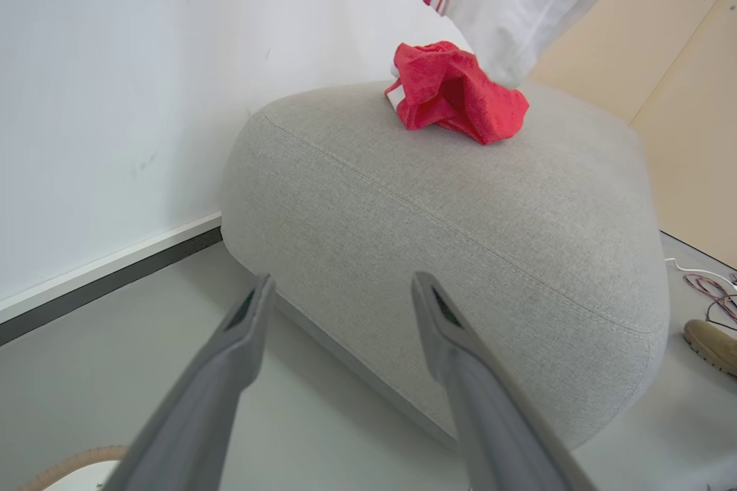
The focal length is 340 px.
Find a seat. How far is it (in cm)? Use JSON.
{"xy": [444, 201], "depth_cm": 34.3}
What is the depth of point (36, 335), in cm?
46.6
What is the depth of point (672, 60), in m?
1.032
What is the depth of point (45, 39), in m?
0.318
